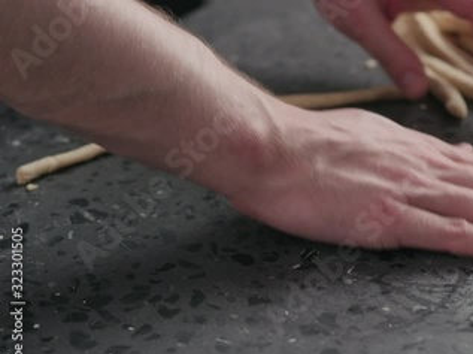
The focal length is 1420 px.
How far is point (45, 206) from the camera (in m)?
0.718
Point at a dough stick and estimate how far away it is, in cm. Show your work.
Position in the image: (290, 99)
Edge pixels: (15, 174), (394, 87)
Apparent span = sqrt((394 - 15)^2 + (174 - 87)^2) = 389 px
Real span ≈ 20.5 cm
Distance from the camera = focal length * real span / apparent span = 1420 * 20.5 / 389 = 74.8 cm
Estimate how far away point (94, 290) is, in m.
0.660
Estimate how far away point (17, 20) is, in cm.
61.2
